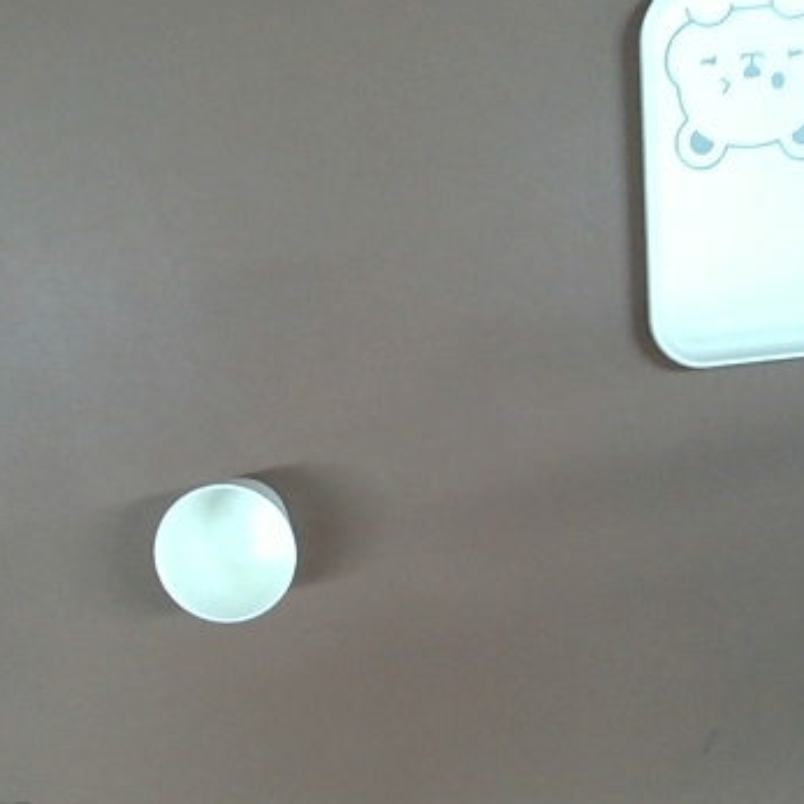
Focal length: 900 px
the cup est. width (centimeters) = 7.7
the cup observed depth (centimeters) = 48.5
